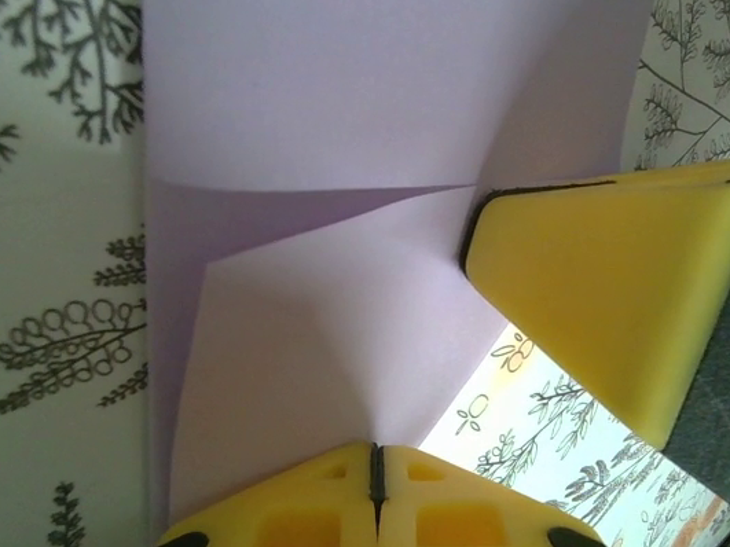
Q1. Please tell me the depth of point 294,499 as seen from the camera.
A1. 72 millimeters

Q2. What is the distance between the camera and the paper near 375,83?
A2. 71 millimeters

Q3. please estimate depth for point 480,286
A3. 89 millimeters

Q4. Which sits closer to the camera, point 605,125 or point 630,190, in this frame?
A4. Point 630,190

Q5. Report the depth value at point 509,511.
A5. 67 millimeters

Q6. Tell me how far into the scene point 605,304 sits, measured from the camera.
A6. 72 millimeters

